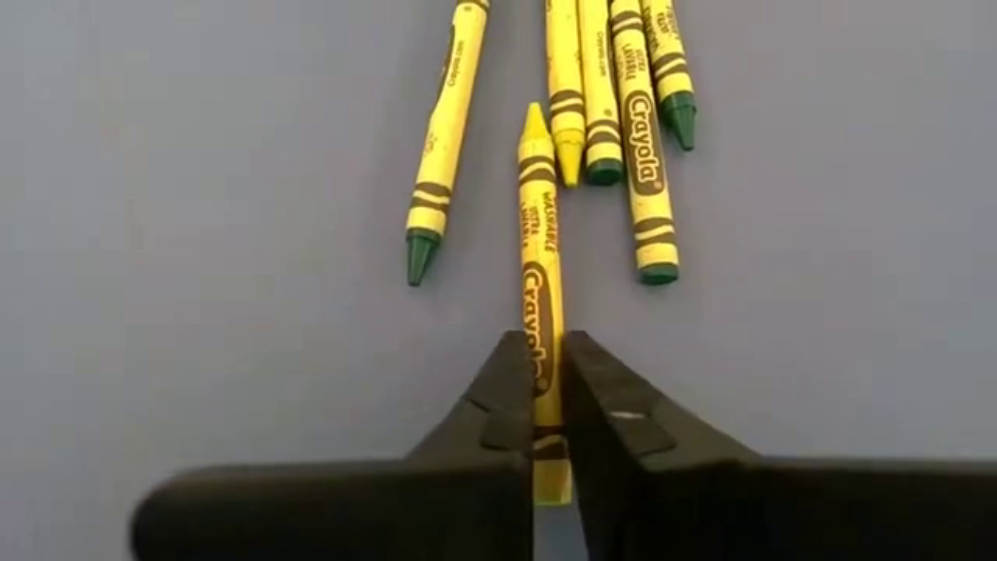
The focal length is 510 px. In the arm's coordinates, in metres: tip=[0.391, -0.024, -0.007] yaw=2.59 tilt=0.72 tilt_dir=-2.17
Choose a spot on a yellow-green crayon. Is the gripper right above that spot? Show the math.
Yellow-green crayon: at (444, 134)
Spot straight below the gripper: (543, 368)
Gap right in the picture ≈ -0.023 m
Gap up in the picture ≈ 0.053 m
Picture right, in the arm's axes = (cos(yaw), sin(yaw)) = (cos(2.59), sin(2.59)) = (-0.852, 0.524)
Picture up, in the arm's axes = (-sin(yaw), cos(yaw)) = (-0.524, -0.852)
Move = gap right × picture right + gap up × picture up = -0.023 × (-0.852, 0.524) + 0.053 × (-0.524, -0.852) = (-0.008, -0.057) m
Target = tip + move = (0.391, -0.024) + (-0.008, -0.057) = (0.383, -0.081) m
Length of the move = √((-0.008)² + (-0.057)²) = 0.058 m
Lined up (within 0.02 m)? 0.058 ≥ 0.02, so no
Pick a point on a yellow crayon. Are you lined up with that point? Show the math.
Yellow crayon: at (538, 176)
Spot straight below the gripper: (543, 368)
Gap right in the picture ≈ -0.001 m
Gap up in the picture ≈ 0.042 m
Picture right, in the arm's axes = (cos(yaw), sin(yaw)) = (cos(2.59), sin(2.59)) = (-0.852, 0.524)
Picture up, in the arm's axes = (-sin(yaw), cos(yaw)) = (-0.524, -0.852)
Move = gap right × picture right + gap up × picture up = -0.001 × (-0.852, 0.524) + 0.042 × (-0.524, -0.852) = (-0.021, -0.036) m
Target = tip + move = (0.391, -0.024) + (-0.021, -0.036) = (0.370, -0.060) m
Length of the move = √((-0.021)² + (-0.036)²) = 0.042 m
Lined up (within 0.02 m)? 0.042 ≥ 0.02, so no
